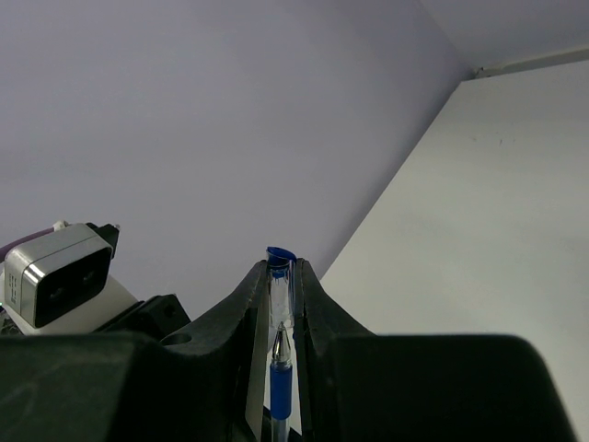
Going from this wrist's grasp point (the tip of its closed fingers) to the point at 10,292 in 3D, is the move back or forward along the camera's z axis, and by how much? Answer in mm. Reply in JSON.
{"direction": "forward", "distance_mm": 32}

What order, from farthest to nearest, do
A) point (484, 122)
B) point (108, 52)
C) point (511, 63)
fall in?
point (511, 63), point (484, 122), point (108, 52)

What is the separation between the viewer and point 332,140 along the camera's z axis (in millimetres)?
648

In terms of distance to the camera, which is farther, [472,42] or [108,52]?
[472,42]

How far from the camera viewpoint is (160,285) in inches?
23.84

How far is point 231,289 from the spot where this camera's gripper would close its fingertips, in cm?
51.8

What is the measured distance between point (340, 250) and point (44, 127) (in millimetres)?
513

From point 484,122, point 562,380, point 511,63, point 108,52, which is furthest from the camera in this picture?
point 511,63

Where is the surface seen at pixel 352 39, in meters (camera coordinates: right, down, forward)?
(0.098, -0.317, 0.622)

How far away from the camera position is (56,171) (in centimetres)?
52.4

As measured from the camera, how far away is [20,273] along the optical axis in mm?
169

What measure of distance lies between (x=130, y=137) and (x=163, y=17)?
18.2 centimetres

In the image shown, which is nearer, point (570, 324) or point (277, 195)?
point (570, 324)

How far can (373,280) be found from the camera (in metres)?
0.561

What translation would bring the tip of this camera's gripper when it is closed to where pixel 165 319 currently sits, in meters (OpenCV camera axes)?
(-0.073, 0.038, 0.067)

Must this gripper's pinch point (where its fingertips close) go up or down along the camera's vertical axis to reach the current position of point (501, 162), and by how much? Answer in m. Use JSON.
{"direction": "up", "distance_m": 0.102}

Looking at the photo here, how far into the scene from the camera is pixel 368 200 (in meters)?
0.693

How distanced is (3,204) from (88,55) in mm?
244

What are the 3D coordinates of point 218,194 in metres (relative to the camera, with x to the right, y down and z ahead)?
(-0.129, -0.048, 0.605)

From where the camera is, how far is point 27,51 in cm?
48.4

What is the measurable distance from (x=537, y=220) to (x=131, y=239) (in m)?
0.560

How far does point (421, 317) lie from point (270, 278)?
368 mm

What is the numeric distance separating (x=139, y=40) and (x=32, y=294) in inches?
18.72

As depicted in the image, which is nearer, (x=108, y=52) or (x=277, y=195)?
(x=108, y=52)

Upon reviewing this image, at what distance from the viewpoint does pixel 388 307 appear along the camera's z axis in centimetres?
50.3

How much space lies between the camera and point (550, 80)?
1.657 feet

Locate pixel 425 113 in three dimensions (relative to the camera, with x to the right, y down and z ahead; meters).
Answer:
(0.248, -0.210, 0.693)
